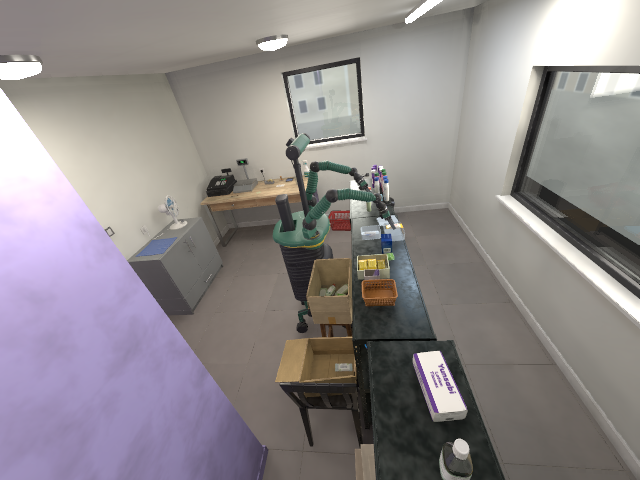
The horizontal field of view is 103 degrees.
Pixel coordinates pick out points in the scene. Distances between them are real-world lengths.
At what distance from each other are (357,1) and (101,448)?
2.41 metres

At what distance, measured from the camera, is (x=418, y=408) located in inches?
38.65

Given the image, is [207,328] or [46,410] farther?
[207,328]

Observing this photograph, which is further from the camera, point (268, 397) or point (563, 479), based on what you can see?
point (268, 397)

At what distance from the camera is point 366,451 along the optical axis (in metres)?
1.64

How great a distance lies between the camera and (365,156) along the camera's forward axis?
12.689 ft

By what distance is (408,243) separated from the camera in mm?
3571

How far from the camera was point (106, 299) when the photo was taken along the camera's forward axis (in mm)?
793

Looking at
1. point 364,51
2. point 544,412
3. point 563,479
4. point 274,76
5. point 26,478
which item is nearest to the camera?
point 26,478

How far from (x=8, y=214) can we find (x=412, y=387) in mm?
1362

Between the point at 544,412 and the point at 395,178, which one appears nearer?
the point at 544,412

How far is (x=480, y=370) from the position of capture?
80.52 inches

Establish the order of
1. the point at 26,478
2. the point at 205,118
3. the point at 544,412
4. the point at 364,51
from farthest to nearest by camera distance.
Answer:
the point at 205,118
the point at 364,51
the point at 544,412
the point at 26,478

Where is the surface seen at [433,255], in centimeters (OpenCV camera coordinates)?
(145.8, 19.9, 328.0)

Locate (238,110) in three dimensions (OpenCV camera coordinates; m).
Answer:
(-1.173, -1.864, 3.674)

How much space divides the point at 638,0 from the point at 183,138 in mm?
4389

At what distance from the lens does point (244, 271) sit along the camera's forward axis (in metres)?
3.64

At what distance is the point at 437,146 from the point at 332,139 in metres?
1.53

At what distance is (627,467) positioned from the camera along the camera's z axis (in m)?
1.48

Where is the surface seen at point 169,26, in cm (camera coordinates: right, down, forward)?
(-79.2, -112.4, 134.4)

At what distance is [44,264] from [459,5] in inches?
145.64

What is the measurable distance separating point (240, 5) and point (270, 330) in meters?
2.56

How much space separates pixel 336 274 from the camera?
207.0cm
